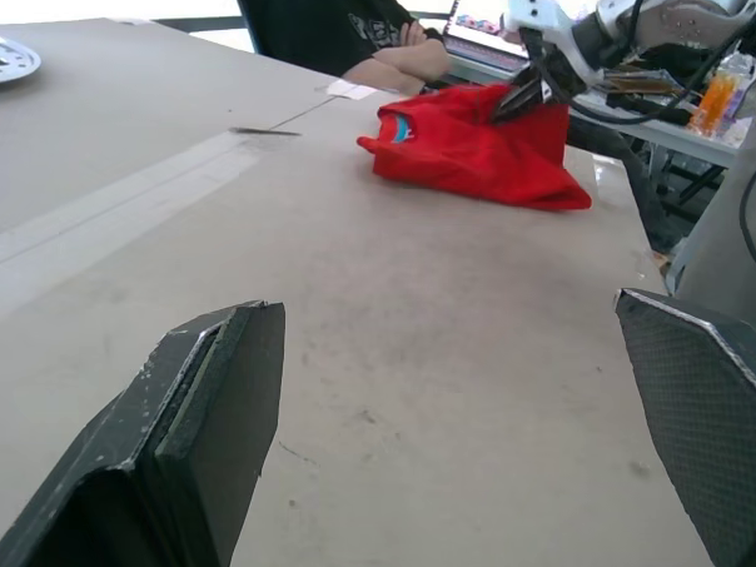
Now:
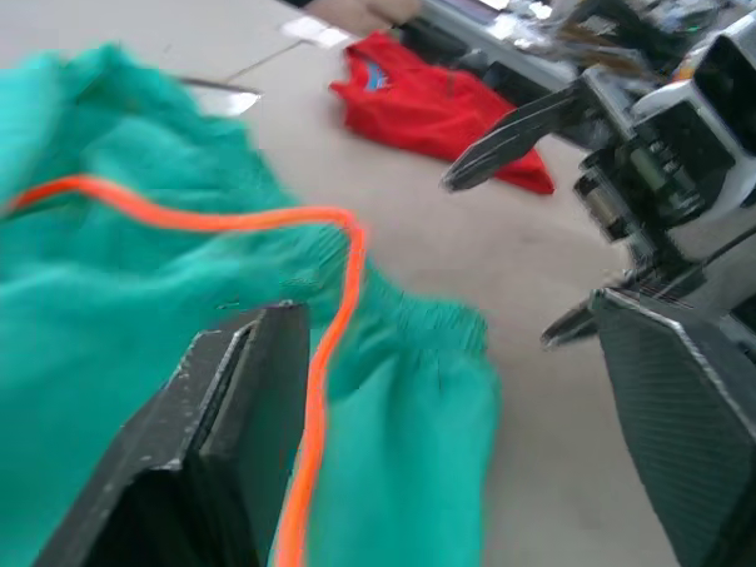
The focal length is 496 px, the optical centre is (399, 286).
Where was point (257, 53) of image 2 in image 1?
[298, 108]
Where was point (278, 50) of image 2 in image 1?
[316, 105]
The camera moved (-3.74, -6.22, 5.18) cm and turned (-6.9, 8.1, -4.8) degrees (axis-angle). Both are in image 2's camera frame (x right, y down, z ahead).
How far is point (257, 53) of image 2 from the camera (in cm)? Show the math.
In image 1: (298, 108)
Lens distortion: small
With the camera's turn undone = (298, 108) rotated by (6.9, -8.1, 4.8) degrees = (234, 17)
Shift in y = 17 - 53 = -36 px
Pixels from centre = 17 - 286 = -269 px
Depth = (focal length · move down - pixels from centre · move ahead) / shift = (496 · (-6.22) - (-269) · 5.18) / (-36) = (-3085.12 - (-1393.42)) / (-36) = -1691.7 / (-36) = 47.0 cm
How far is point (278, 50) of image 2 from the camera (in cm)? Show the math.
In image 1: (316, 105)
Lens distortion: small
With the camera's turn undone = (316, 105) rotated by (6.9, -8.1, 4.8) degrees = (255, 16)
Shift in y = 16 - 50 = -34 px
Pixels from centre = 16 - 286 = -270 px
Depth = (focal length · move down - pixels from centre · move ahead) / shift = (496 · (-6.22) - (-270) · 5.18) / (-34) = (-3085.12 - (-1398.6)) / (-34) = -1686.52 / (-34) = 49.6 cm
